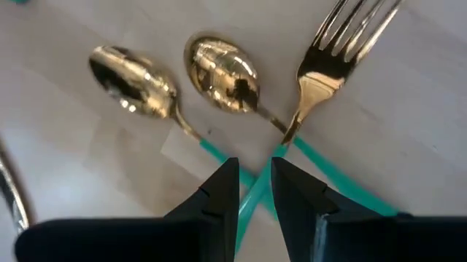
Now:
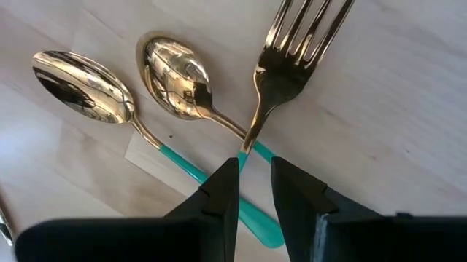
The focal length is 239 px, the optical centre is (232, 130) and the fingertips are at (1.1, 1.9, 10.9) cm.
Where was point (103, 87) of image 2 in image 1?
[151, 83]
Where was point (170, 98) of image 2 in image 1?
[215, 93]
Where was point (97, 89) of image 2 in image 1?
[146, 84]
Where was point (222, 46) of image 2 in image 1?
[269, 46]
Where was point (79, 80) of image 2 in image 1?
[131, 75]
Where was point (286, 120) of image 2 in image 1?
[326, 117]
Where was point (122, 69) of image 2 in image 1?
[169, 66]
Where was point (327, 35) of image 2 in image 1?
[372, 35]
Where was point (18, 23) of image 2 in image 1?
[72, 23]
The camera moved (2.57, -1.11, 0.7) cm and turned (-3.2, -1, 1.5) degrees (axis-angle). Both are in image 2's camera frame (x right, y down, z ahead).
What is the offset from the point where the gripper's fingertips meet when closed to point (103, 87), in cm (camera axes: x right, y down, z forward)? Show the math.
In image 1: (151, 83)
Lens distortion: small
With the camera's turn undone = (151, 83) rotated by (3.2, 1, -1.5) degrees = (153, 71)
Parallax in x = 153 - 103 = 50 px
Pixels from centre = 153 - 232 = -79 px
Depth = (focal length * move right - pixels from centre * move ahead) / parallax = (239 * 2.57 - (-79) * 0.7) / 50 = (614.23 - (-55.3)) / 50 = 669.53 / 50 = 13.4 cm
Right of the camera = (x - centre x) * depth / focal length = (103 - 232) * 13.4 / 239 = -7.2 cm
Down from the camera = (y - centre y) * depth / focal length = (87 - 130) * 13.4 / 239 = -2.4 cm
Offset = (right, down, depth) - fingertips = (-7.2, -2.4, 13.4) - (1.1, 1.9, 10.9) = (-8.3, -4.3, 2.5) cm
Between the fingers? no
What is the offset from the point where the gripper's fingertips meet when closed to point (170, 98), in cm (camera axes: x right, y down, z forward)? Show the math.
In image 1: (215, 93)
Lens distortion: small
With the camera's turn undone = (215, 93) rotated by (3.2, 1, -1.5) degrees = (218, 80)
Parallax in x = 218 - 170 = 48 px
Pixels from centre = 218 - 232 = -14 px
Depth = (focal length * move right - pixels from centre * move ahead) / parallax = (239 * 2.57 - (-14) * 0.7) / 48 = (614.23 - (-9.8)) / 48 = 624.03 / 48 = 13.0 cm
Right of the camera = (x - centre x) * depth / focal length = (170 - 232) * 13.0 / 239 = -3.4 cm
Down from the camera = (y - centre y) * depth / focal length = (98 - 130) * 13.0 / 239 = -1.7 cm
Offset = (right, down, depth) - fingertips = (-3.4, -1.7, 13.0) - (1.1, 1.9, 10.9) = (-4.5, -3.6, 2.1) cm
Between the fingers? no
